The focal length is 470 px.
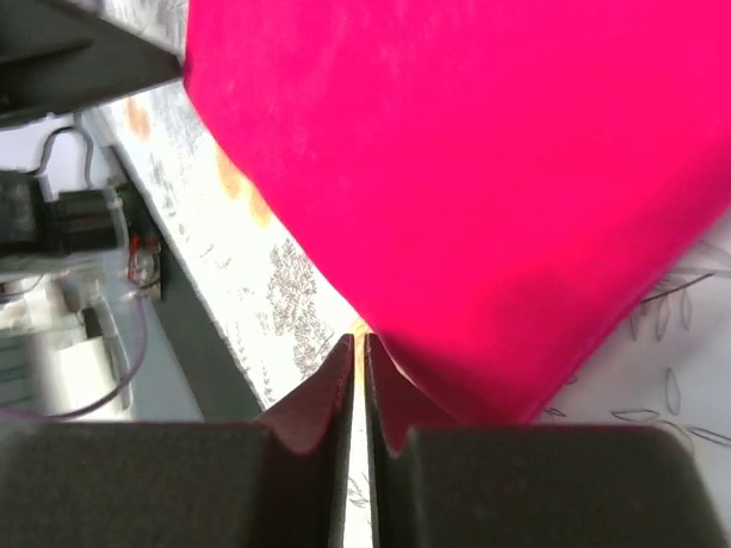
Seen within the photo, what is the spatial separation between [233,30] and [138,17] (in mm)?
200

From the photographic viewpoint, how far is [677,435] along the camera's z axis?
0.304 feet

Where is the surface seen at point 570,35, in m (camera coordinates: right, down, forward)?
(0.040, -0.047, 0.092)

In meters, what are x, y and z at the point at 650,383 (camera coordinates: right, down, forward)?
(0.059, 0.022, 0.096)

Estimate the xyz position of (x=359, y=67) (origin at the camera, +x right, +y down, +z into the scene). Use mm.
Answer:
(-2, -62, 142)

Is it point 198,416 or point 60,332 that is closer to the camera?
point 198,416

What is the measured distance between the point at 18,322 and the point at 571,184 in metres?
1.523

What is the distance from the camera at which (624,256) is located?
0.304 ft

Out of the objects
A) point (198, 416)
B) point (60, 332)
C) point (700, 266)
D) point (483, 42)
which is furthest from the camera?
point (60, 332)

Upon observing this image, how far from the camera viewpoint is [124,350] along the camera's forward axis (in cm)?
70.3

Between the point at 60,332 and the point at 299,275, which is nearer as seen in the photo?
the point at 299,275

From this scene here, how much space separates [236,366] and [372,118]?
0.688ft

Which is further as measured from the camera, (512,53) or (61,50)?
(61,50)

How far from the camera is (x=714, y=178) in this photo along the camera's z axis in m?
0.079

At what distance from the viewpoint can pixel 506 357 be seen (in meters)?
0.118

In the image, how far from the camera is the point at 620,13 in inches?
3.34

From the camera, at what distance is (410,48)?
0.125 metres

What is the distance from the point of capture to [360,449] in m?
0.040

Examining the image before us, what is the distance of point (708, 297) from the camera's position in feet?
0.278

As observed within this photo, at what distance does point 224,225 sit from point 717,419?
0.246m

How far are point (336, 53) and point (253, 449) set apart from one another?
14.3 cm

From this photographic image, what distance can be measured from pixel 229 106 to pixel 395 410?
0.176 metres

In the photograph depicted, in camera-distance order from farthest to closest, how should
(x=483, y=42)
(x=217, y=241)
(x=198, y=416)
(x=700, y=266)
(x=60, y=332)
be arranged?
(x=60, y=332), (x=198, y=416), (x=217, y=241), (x=483, y=42), (x=700, y=266)
